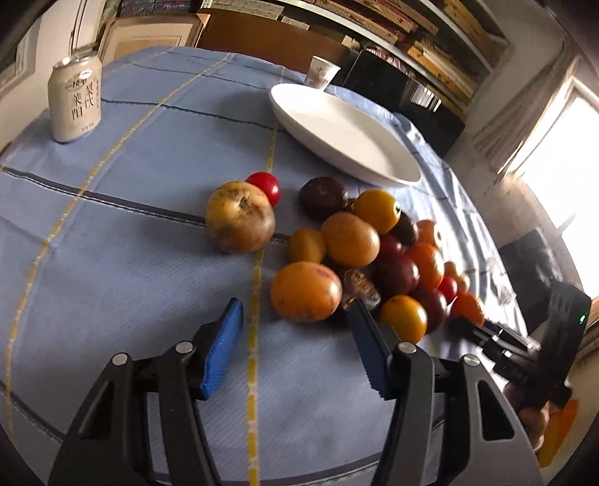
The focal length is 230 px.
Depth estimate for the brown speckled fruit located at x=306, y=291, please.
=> 119 millimetres
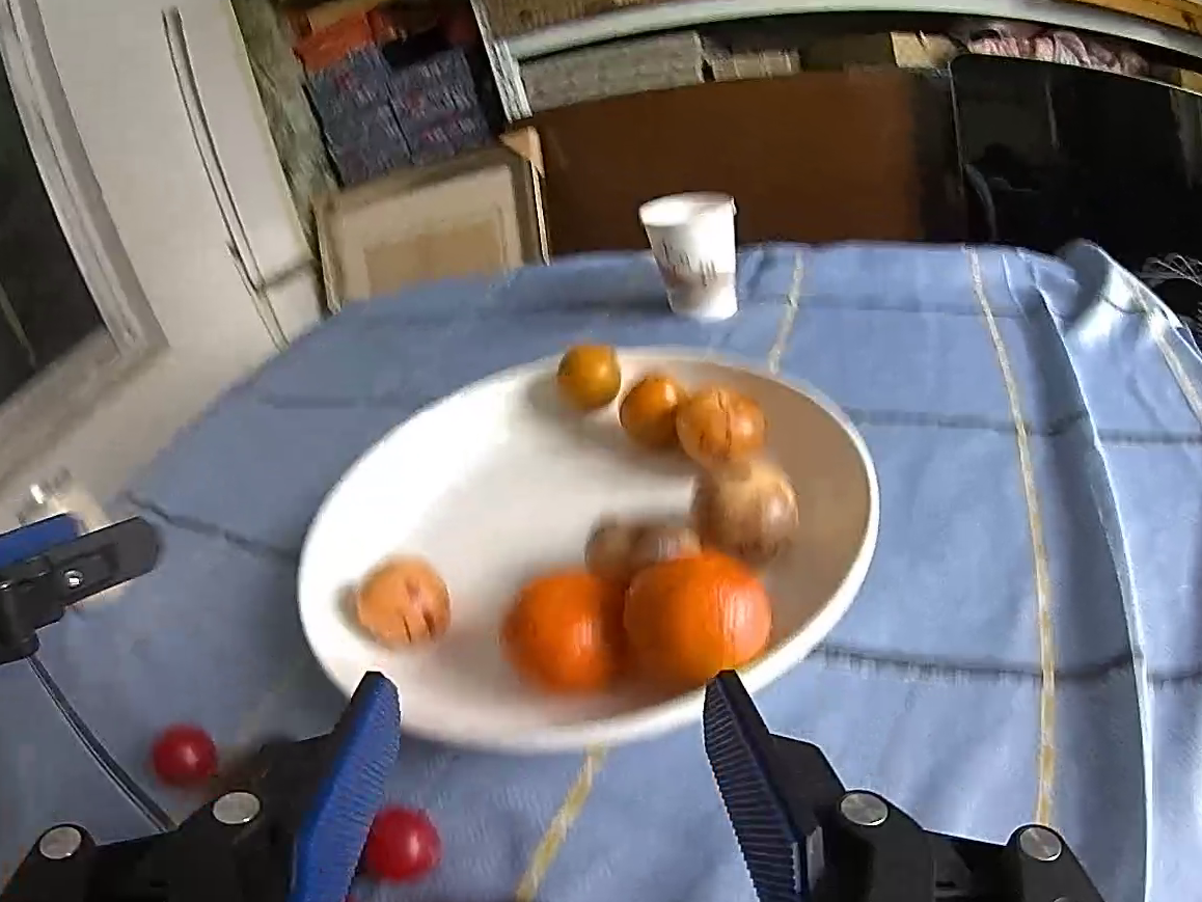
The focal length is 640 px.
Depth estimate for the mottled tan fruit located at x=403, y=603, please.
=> 252 millimetres
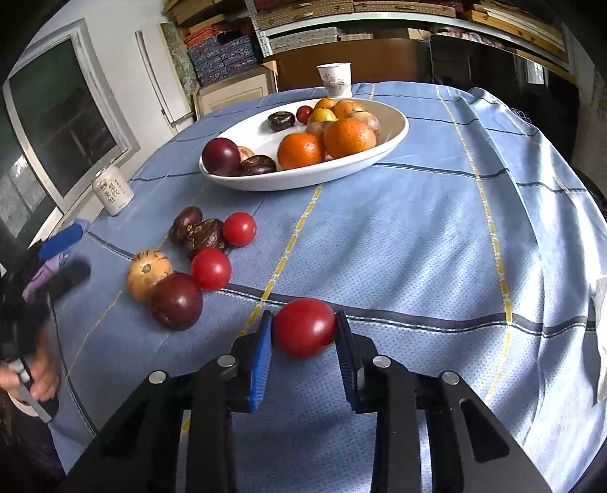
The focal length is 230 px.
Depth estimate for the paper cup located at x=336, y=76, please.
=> 374 millimetres
